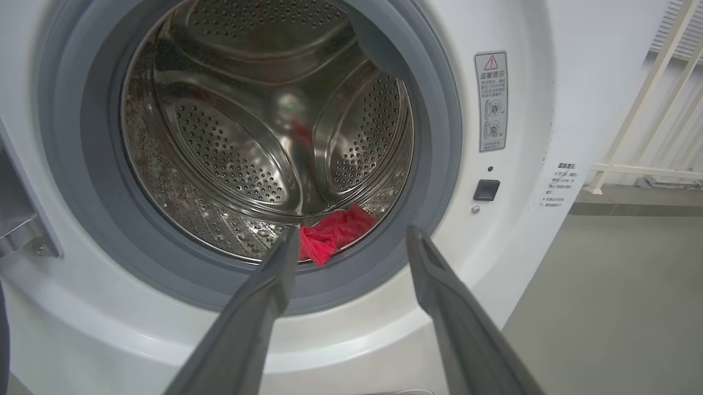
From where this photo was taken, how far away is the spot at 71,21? 151 mm
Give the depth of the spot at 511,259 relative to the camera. 300 mm
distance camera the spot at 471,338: 61 mm
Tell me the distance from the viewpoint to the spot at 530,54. 202 mm
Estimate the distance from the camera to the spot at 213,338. 62 mm
